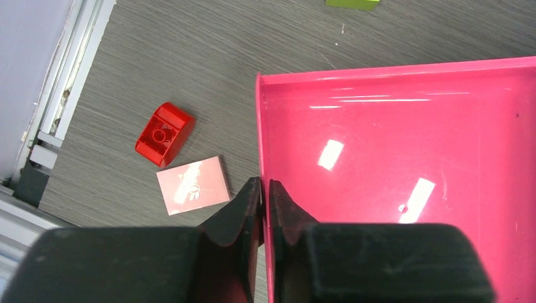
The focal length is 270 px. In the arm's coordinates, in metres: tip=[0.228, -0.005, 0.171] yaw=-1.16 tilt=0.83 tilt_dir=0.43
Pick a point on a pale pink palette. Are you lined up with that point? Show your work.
Pale pink palette: pixel (194, 189)
Spot straight below the gripper: (267, 163)
Gap right in the image ~ -0.081 m
Gap up in the image ~ -0.029 m
Image right, in the arm's axes = (cos(yaw), sin(yaw)) = (cos(-1.16), sin(-1.16)) = (0.399, -0.917)
Image up, in the arm's axes = (-sin(yaw), cos(yaw)) = (0.917, 0.399)
Move = gap right * image right + gap up * image up = -0.081 * (0.399, -0.917) + (-0.029) * (0.917, 0.399) = (-0.059, 0.063) m
New position = tip + move = (0.228, -0.005) + (-0.059, 0.063) = (0.169, 0.058) m
Distance to move = sqrt((-0.059)**2 + 0.063**2) = 0.086 m
Lined up (within 0.02 m)? 0.086 >= 0.02, so no
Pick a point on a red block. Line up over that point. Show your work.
Red block: pixel (164, 135)
Spot straight below the gripper: (267, 163)
Gap right in the image ~ -0.101 m
Gap up in the image ~ 0.030 m
Image right, in the arm's axes = (cos(yaw), sin(yaw)) = (cos(-1.16), sin(-1.16)) = (0.399, -0.917)
Image up, in the arm's axes = (-sin(yaw), cos(yaw)) = (0.917, 0.399)
Move = gap right * image right + gap up * image up = -0.101 * (0.399, -0.917) + 0.030 * (0.917, 0.399) = (-0.013, 0.105) m
New position = tip + move = (0.228, -0.005) + (-0.013, 0.105) = (0.215, 0.100) m
Distance to move = sqrt((-0.013)**2 + 0.105**2) = 0.106 m
Lined up to begin with (within 0.02 m)? 0.106 >= 0.02, so no
